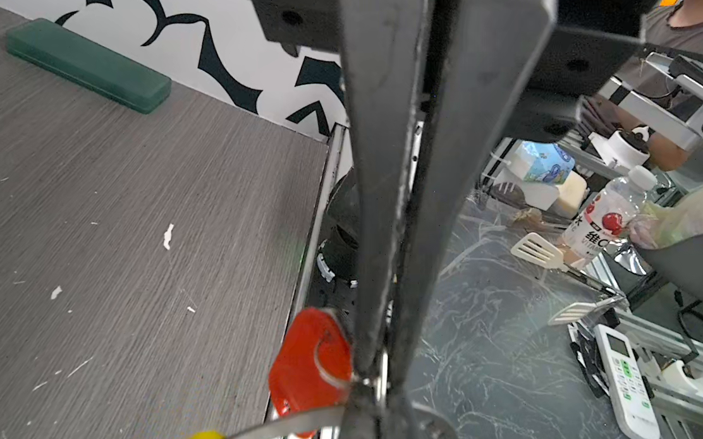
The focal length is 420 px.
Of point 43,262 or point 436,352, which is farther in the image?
point 436,352

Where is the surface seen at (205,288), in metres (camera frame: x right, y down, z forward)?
(-0.151, 0.065, 0.464)

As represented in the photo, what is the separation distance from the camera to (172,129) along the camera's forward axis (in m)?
0.598

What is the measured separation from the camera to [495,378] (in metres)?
0.529

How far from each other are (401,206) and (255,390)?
378mm

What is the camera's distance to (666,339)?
27.10 inches

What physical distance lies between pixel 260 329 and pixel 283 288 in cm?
5.6

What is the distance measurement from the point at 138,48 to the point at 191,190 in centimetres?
34.1

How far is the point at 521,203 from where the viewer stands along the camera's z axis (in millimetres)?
817

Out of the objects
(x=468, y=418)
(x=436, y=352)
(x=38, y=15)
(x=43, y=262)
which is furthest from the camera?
(x=38, y=15)

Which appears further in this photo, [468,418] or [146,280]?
[468,418]

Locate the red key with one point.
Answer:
(311,374)

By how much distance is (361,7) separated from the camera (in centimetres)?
7.9

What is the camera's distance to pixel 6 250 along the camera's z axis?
0.412 metres

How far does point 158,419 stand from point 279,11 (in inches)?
14.17

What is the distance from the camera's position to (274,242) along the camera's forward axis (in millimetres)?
541

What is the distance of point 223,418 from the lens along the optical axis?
1.285 feet

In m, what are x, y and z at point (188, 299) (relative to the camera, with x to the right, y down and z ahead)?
(-0.163, 0.072, 0.449)
